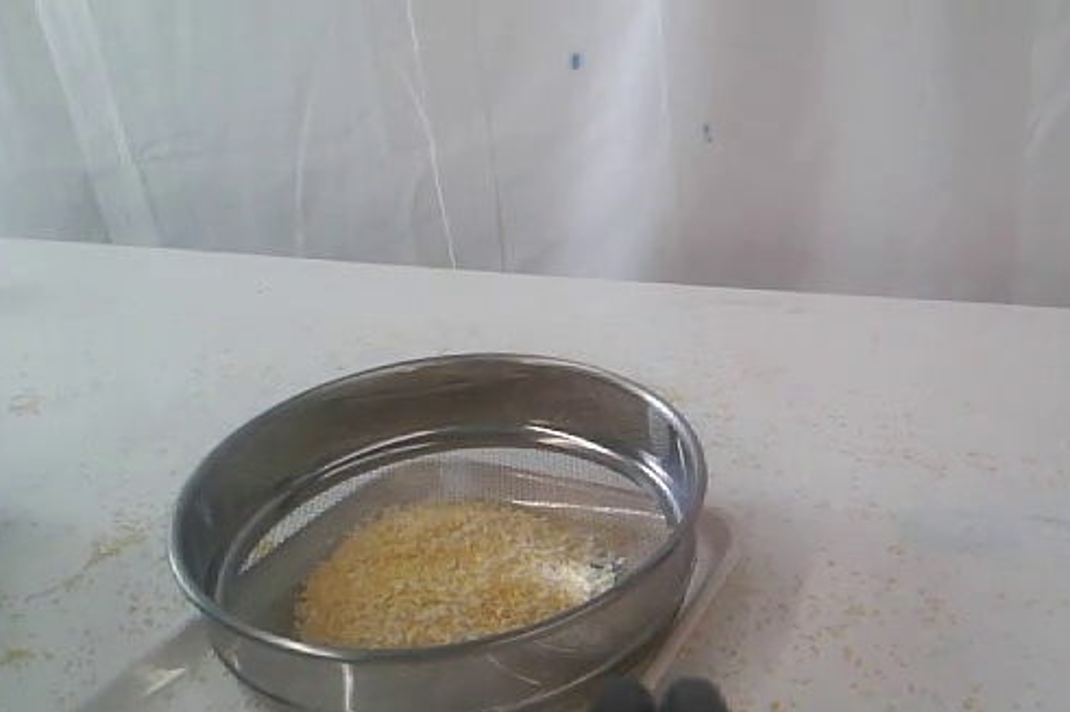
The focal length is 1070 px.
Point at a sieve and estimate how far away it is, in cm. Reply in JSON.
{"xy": [574, 445], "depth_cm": 50.5}
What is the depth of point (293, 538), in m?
0.47
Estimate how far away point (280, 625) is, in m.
0.43
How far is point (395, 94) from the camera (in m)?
0.82
